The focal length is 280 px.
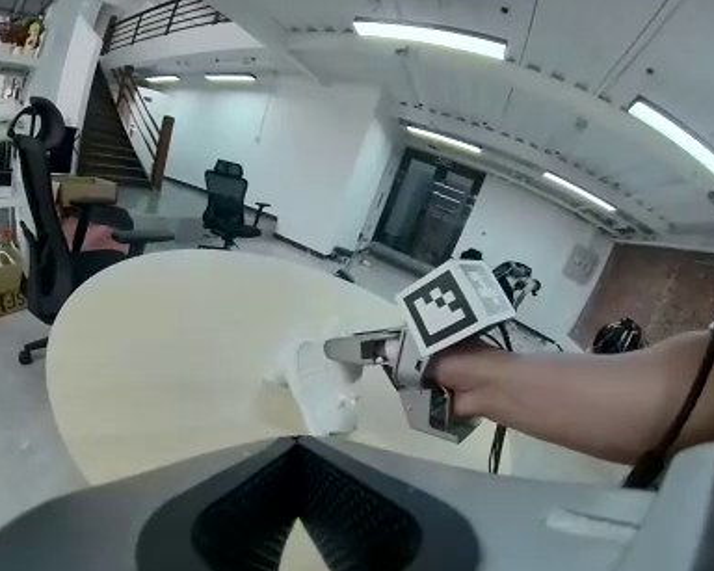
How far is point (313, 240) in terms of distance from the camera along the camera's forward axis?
4.731m

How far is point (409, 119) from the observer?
4.705 m

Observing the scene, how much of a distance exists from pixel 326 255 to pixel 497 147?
3.380m

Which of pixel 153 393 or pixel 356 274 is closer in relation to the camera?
pixel 153 393

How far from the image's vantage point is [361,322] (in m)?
0.761

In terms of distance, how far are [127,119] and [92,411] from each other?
650.9cm

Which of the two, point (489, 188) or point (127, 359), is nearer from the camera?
point (127, 359)

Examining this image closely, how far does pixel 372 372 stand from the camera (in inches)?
21.40

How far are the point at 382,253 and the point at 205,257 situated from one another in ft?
18.480

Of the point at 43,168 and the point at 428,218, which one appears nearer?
the point at 43,168

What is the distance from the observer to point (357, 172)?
4.496 metres

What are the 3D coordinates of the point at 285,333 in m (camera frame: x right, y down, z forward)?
(-0.142, 0.098, 0.547)

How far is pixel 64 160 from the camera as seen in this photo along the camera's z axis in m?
2.171

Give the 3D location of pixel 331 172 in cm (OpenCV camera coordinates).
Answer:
(-35.5, -183.6, 441.7)

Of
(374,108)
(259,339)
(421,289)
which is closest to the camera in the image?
(421,289)

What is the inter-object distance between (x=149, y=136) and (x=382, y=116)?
163.73 inches

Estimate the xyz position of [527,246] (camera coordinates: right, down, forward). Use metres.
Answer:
(3.634, -0.847, 5.841)

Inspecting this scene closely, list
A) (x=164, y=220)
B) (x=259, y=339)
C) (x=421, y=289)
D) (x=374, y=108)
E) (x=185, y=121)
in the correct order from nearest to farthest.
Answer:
(x=421, y=289)
(x=259, y=339)
(x=164, y=220)
(x=374, y=108)
(x=185, y=121)

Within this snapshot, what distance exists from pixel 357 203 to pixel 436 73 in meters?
2.429

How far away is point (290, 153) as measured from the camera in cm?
452.4

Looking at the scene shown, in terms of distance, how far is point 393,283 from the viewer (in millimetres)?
4912

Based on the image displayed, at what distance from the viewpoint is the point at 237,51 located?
3.468 meters

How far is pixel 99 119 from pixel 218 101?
91.06 inches
